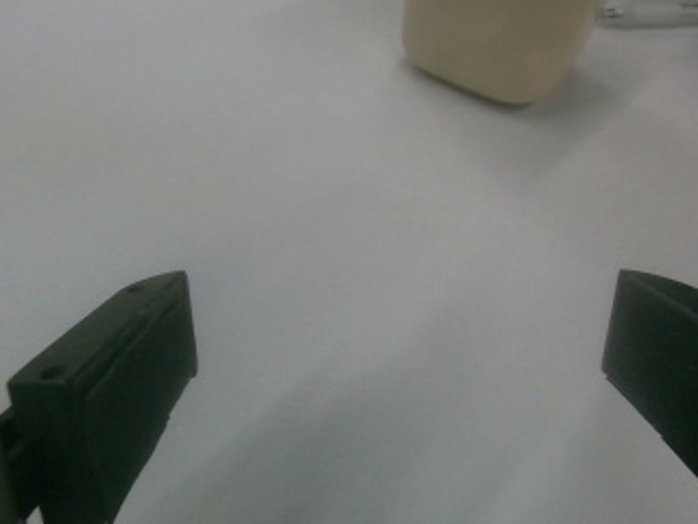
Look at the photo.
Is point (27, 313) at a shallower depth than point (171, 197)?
yes
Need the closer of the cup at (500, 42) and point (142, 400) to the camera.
point (142, 400)
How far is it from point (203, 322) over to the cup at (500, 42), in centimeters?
16.6 centimetres
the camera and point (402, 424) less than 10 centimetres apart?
no
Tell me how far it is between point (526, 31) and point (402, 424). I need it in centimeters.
16.4 centimetres
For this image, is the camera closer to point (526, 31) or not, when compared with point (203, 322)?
no
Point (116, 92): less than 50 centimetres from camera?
yes
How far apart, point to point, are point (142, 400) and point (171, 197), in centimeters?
12.5 centimetres
